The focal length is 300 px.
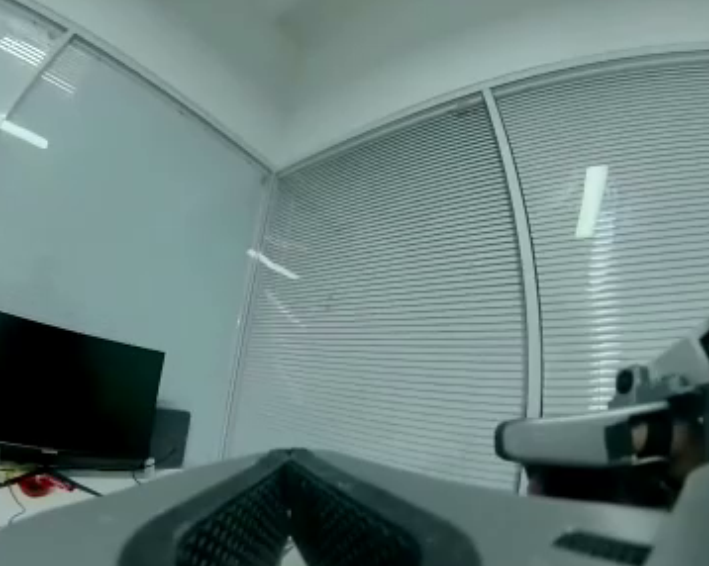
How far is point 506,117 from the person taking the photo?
1.084m

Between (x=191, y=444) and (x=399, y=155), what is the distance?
1544 millimetres

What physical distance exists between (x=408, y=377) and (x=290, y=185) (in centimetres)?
116.3

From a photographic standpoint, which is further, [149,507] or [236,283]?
[236,283]

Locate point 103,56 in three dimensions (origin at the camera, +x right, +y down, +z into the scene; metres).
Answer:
(-0.987, -1.020, 0.825)

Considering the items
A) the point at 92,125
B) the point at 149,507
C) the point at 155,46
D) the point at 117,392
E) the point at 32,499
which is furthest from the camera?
the point at 155,46

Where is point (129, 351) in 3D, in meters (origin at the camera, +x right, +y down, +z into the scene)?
(-0.681, 0.208, 0.733)

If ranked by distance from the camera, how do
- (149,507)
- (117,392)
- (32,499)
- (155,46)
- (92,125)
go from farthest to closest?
(155,46) > (92,125) > (117,392) > (32,499) > (149,507)

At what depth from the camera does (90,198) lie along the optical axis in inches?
31.27

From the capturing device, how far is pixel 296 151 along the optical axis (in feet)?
5.379

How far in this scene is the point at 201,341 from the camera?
1.159 meters

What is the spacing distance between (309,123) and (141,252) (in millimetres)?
1232

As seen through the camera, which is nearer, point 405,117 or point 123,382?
point 123,382

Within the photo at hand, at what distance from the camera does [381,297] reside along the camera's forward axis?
43.23 inches

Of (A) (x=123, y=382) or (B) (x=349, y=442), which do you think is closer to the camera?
(A) (x=123, y=382)

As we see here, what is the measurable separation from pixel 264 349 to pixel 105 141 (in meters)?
1.110

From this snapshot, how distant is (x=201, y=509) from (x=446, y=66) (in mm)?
1787

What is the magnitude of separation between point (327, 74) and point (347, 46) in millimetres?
275

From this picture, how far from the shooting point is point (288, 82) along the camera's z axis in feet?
6.238

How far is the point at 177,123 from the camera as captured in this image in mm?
1147

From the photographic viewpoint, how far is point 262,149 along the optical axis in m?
1.597

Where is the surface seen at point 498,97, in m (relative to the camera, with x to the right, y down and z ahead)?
(0.611, -0.746, 1.126)

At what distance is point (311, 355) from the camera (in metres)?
1.148
